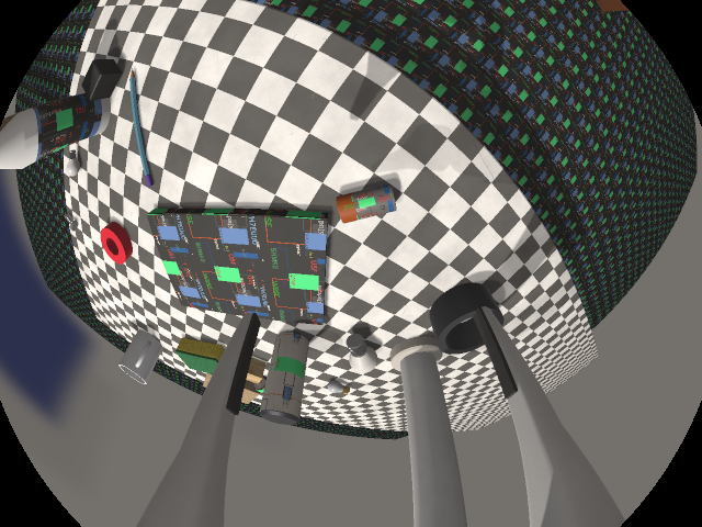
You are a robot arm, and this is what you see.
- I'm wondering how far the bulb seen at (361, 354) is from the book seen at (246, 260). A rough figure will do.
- 20 centimeters
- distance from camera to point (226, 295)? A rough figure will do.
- 27 centimeters
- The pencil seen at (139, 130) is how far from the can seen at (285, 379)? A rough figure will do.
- 35 centimeters
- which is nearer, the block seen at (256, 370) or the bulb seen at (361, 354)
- The bulb
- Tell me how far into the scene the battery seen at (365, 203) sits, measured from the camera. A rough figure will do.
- 20 centimeters
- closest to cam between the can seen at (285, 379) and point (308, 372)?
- The can seen at (285, 379)
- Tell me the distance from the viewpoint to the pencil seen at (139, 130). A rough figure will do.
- 15 centimeters
